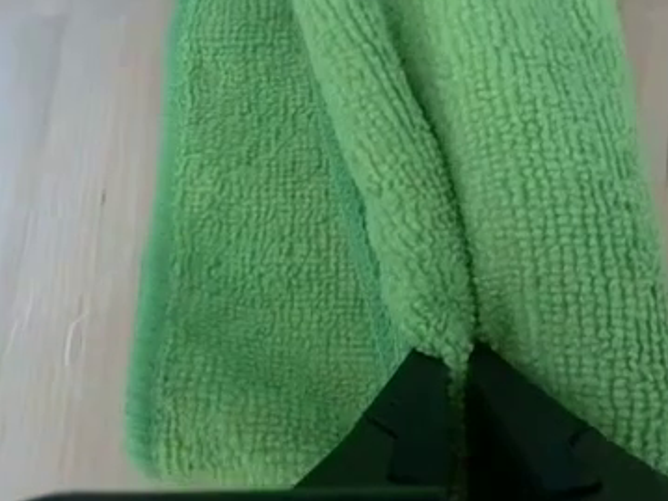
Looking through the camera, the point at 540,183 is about 10.3 centimeters away.
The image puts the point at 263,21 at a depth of 14.5 centimeters.
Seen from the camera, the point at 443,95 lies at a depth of 11.5 centimeters.
